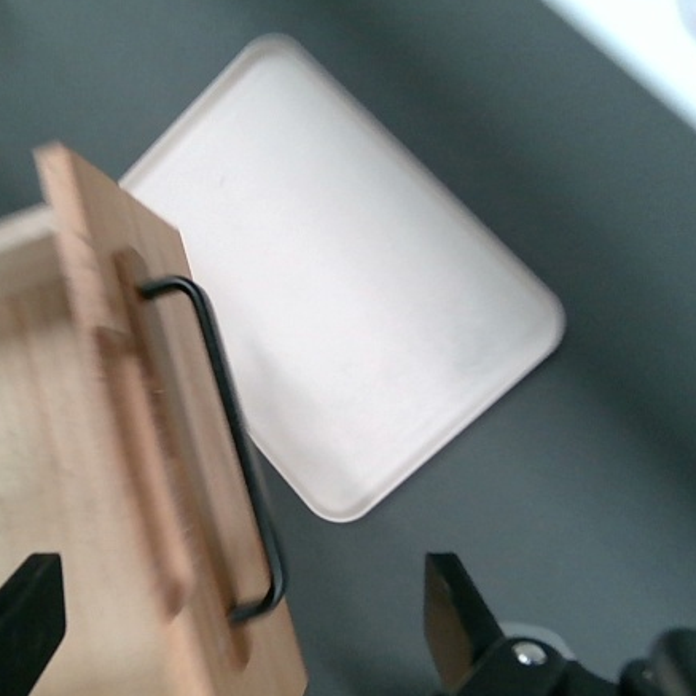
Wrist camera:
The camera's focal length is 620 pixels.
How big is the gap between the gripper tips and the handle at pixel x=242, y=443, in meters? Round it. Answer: 0.11 meters
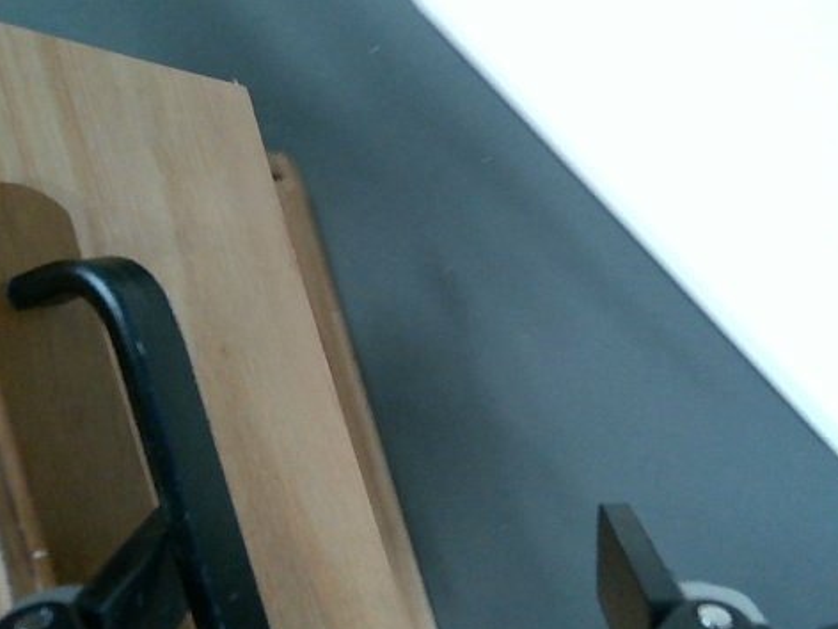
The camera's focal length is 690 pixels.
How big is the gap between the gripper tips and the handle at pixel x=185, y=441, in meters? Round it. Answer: 0.05 meters
